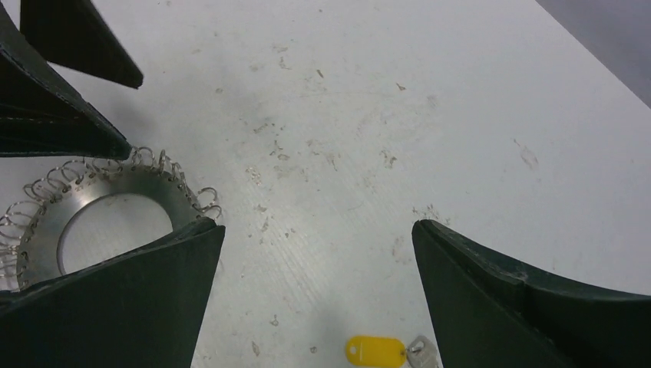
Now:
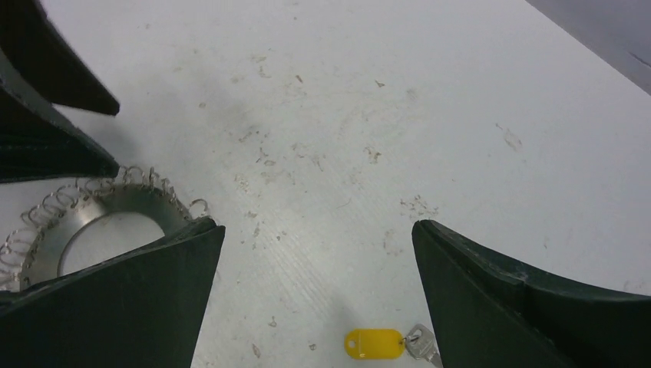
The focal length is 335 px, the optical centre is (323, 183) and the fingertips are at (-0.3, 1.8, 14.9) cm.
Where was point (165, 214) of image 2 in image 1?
[172, 200]
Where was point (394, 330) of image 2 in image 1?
[396, 340]
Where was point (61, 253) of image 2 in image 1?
[61, 230]
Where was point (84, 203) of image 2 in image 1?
[89, 180]
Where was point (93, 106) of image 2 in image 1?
[114, 77]
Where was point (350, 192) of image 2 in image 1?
[363, 195]
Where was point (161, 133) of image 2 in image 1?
[175, 115]
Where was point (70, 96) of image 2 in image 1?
[91, 63]
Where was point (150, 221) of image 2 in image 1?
[156, 205]
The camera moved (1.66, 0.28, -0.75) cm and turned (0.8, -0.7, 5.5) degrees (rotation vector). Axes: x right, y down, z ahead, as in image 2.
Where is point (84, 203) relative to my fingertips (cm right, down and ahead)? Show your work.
Match in image 1: (89, 180)
Lens distortion: small, but there's too little parallax to triangulate reliably
Estimated depth ~ 29.7 cm
Right of the camera ~ -21.5 cm
Down from the camera ~ 1.8 cm
From the fingertips = (right, down, depth) - fingertips = (-21.5, 1.8, 29.7) - (-0.3, 1.8, 14.9) = (-21.2, 0.0, 14.8) cm
Would closing now pinch that exact spot? no
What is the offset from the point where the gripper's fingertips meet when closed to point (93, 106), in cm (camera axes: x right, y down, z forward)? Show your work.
Match in image 1: (114, 77)
Lens distortion: too large to triangulate
Estimated depth ~ 27.8 cm
Right of the camera ~ -19.4 cm
Down from the camera ~ -6.5 cm
From the fingertips = (right, down, depth) - fingertips = (-19.4, -6.5, 27.8) - (-0.3, 1.8, 14.9) = (-19.1, -8.3, 12.9) cm
Would closing now pinch that exact spot? no
